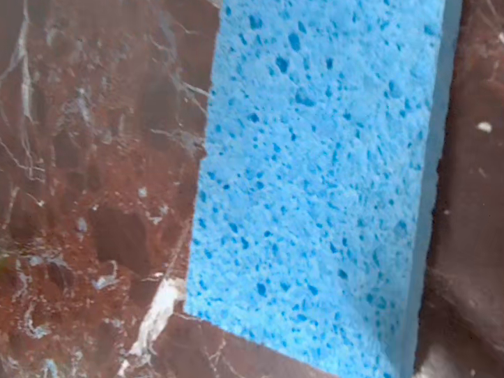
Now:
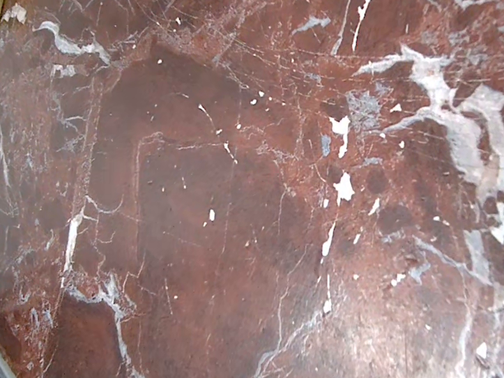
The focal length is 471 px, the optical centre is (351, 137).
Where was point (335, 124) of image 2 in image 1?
out of view
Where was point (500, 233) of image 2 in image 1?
out of view
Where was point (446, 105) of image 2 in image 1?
out of view
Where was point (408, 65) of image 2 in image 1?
out of view
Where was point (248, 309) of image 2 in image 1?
out of view
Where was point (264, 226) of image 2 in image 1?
out of view
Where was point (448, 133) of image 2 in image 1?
out of view
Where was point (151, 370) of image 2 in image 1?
out of view
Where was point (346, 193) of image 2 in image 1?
out of view
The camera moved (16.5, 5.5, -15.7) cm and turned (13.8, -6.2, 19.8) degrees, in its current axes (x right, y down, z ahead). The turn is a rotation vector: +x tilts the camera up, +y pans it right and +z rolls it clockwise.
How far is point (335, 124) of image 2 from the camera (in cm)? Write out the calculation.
Match in image 1: out of view, so can't triangulate
Depth by eye ≈ 20.3 cm
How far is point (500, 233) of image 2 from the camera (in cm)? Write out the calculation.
Match in image 1: out of view, so can't triangulate
Depth by eye ≈ 16.0 cm
